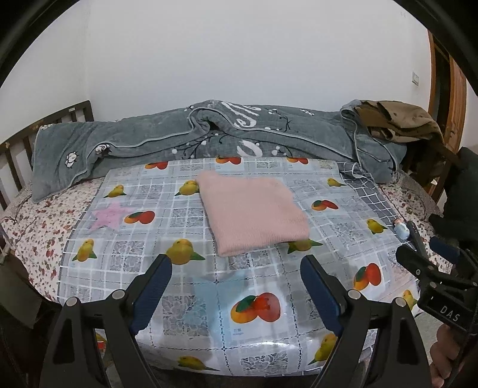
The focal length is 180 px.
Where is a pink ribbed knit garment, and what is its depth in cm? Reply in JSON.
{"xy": [251, 213], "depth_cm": 37.7}
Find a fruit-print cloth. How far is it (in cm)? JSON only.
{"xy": [188, 326], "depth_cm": 24.7}
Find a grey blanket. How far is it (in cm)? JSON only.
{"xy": [206, 136], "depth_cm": 62.5}
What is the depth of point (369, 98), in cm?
77.9
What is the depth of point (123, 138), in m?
0.585
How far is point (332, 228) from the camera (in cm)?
38.8
